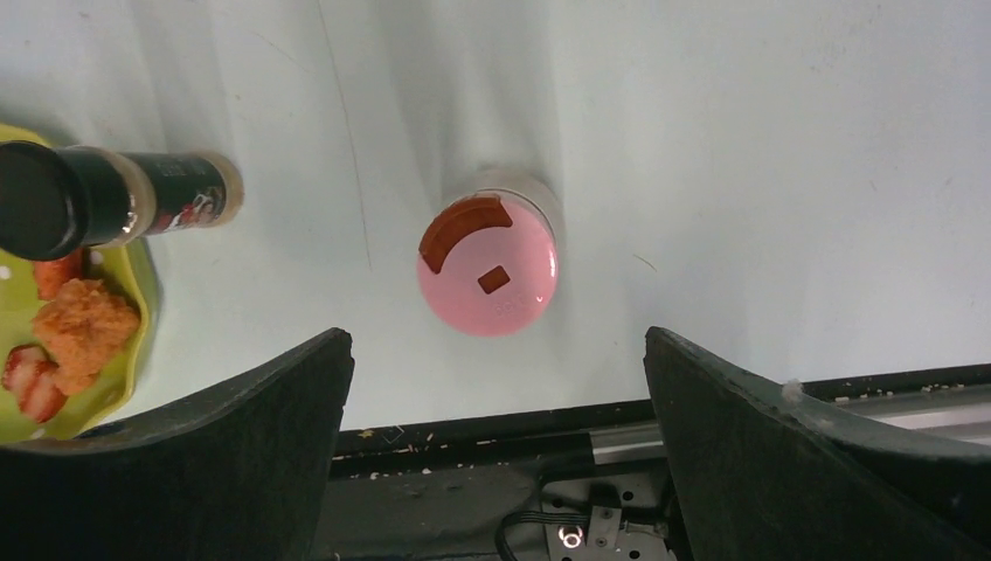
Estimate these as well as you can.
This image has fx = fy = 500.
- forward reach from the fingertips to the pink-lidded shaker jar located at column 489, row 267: 0.026 m.
